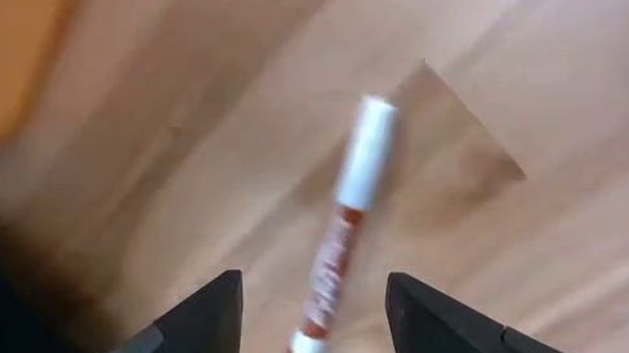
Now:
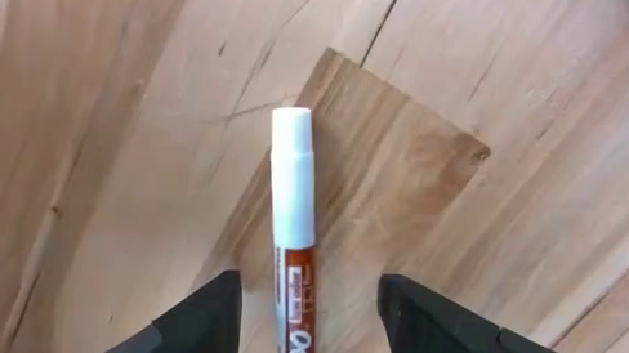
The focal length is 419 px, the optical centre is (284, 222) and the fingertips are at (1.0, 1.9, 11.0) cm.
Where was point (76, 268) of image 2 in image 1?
[176, 178]
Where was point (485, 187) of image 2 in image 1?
[511, 203]
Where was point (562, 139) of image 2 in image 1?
[584, 184]
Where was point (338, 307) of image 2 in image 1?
[369, 266]
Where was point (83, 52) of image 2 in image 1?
[236, 19]
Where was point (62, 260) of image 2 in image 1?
[167, 169]
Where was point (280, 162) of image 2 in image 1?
[359, 143]
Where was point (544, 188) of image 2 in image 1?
[557, 218]
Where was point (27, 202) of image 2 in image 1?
[156, 118]
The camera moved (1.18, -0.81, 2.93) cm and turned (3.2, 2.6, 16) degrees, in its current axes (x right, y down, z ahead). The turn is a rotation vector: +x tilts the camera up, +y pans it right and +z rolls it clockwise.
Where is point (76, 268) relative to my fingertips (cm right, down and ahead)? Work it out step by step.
In image 1: (176, 178)
Lens distortion: small
Without the rotation = (176, 178) rotated by (-3.2, -2.6, -16) degrees = (151, 235)
Shift in x = 151 - 76 = 75 px
Pixels from centre = 151 - 284 = -133 px
Depth = (focal length * move right - pixels from centre * move ahead) / shift = (419 * 1.18 - (-133) * 2.93) / 75 = (494.42 - (-389.69)) / 75 = 884.11 / 75 = 11.8 cm
Right of the camera = (x - centre x) * depth / focal length = (76 - 284) * 11.8 / 419 = -5.9 cm
Down from the camera = (y - centre y) * depth / focal length = (268 - 222) * 11.8 / 419 = 1.3 cm
From the fingertips = (right, down, depth) - fingertips = (-5.9, 1.3, 11.8) - (1.0, 1.9, 11.0) = (-6.9, -0.6, 0.8) cm
Would closing now pinch that exact spot? no
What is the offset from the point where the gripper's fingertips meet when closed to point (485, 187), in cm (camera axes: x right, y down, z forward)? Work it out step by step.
In image 1: (511, 203)
Lens distortion: small
Without the rotation = (511, 203) rotated by (-3.2, -2.6, -16) degrees = (476, 169)
Shift in y = 169 - 187 = -18 px
Pixels from centre = 169 - 222 = -53 px
Depth = (focal length * move down - pixels from centre * move ahead) / shift = (419 * (-0.81) - (-53) * 2.93) / (-18) = (-339.39 - (-155.29)) / (-18) = -184.1 / (-18) = 10.2 cm
Right of the camera = (x - centre x) * depth / focal length = (485 - 284) * 10.2 / 419 = 4.9 cm
Down from the camera = (y - centre y) * depth / focal length = (187 - 222) * 10.2 / 419 = -0.9 cm
From the fingertips = (right, down, depth) - fingertips = (4.9, -0.9, 10.2) - (1.0, 1.9, 11.0) = (3.9, -2.8, -0.8) cm
Would closing now pinch that exact spot? no
